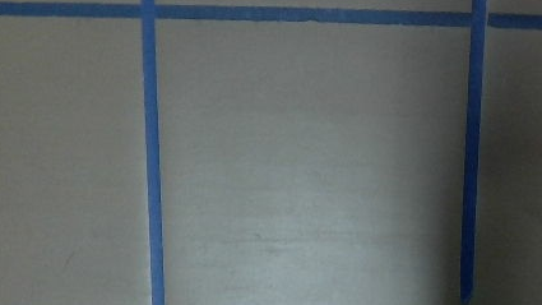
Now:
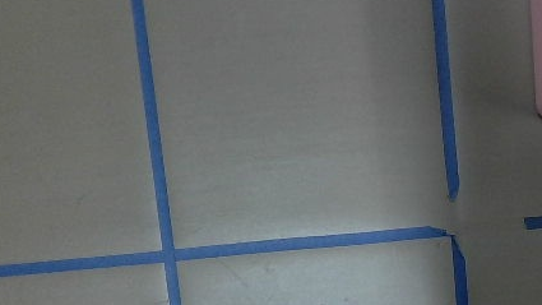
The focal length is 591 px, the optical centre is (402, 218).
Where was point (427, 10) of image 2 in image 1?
[462, 106]
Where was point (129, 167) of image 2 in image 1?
[125, 231]
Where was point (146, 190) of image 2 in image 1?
[141, 257]
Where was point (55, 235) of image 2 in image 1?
[41, 291]
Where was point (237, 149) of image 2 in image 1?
[242, 227]
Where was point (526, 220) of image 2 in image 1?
out of view
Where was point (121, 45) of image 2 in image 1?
[128, 102]
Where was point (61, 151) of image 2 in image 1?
[54, 206]
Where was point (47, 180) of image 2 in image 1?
[37, 234]
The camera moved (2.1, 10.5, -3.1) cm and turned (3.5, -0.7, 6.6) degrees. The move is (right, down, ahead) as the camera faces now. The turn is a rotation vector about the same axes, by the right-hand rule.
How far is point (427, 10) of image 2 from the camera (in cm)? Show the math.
In image 1: (462, 106)
Lens distortion: small
Without the rotation = (462, 106) rotated by (-3.5, 0.7, -6.6) degrees = (458, 136)
Shift in y = 136 - 10 = 126 px
Pixels from centre = 136 - 218 = -82 px
Depth = (focal length * move down - pixels from centre * move ahead) / shift = (591 * 10.5 - (-82) * (-3.1)) / 126 = (6205.5 - 254.2) / 126 = 5951.3 / 126 = 47.2 cm
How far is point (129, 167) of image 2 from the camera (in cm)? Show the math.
In image 1: (125, 231)
Lens distortion: small
Without the rotation = (125, 231) rotated by (-3.5, 0.7, -6.6) degrees = (138, 298)
Shift in y = 298 - 167 = 131 px
Pixels from centre = 298 - 218 = 80 px
Depth = (focal length * move down - pixels from centre * move ahead) / shift = (591 * 10.5 - 80 * (-3.1)) / 131 = (6205.5 - (-248)) / 131 = 6453.5 / 131 = 49.3 cm
